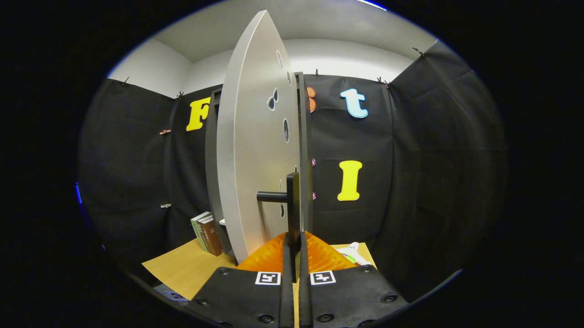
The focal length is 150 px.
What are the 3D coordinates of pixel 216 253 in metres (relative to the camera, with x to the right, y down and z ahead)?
(-0.453, 0.546, 0.638)

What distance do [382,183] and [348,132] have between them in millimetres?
509

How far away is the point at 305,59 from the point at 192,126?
1150mm

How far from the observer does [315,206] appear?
3.326 feet

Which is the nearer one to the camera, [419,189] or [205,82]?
[419,189]

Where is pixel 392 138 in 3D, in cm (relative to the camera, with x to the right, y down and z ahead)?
(75.4, -28.5, 97.4)

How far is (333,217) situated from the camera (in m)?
1.02

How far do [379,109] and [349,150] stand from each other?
1.616ft

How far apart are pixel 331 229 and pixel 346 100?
1.12 m

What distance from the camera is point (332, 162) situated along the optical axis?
0.99m

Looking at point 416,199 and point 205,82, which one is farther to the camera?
point 205,82

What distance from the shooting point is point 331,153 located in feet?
3.23

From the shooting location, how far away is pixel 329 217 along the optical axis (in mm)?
1022

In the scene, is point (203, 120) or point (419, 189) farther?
point (203, 120)

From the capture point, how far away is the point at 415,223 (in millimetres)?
735

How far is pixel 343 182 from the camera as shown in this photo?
1.00m

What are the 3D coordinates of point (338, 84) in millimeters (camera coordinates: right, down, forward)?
(330, -755, 938)

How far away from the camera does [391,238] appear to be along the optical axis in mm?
912

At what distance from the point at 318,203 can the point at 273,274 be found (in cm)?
98.5

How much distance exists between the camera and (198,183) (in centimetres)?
98.1

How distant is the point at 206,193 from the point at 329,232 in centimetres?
100.4
